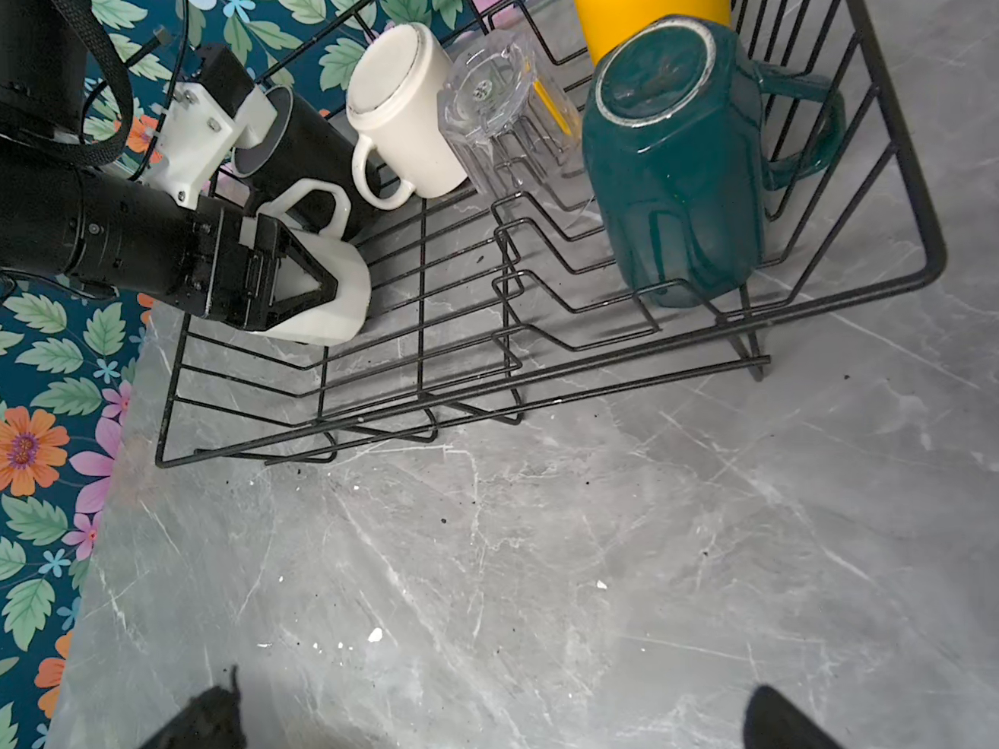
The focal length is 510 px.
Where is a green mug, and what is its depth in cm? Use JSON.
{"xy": [681, 172], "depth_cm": 20.8}
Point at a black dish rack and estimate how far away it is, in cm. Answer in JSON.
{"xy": [509, 327], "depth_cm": 36.0}
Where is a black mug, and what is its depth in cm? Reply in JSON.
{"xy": [301, 149], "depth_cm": 40.3}
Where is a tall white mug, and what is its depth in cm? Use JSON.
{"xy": [402, 70], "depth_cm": 35.3}
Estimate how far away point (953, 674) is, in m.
0.217
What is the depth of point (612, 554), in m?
0.303
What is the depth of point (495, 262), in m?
0.405
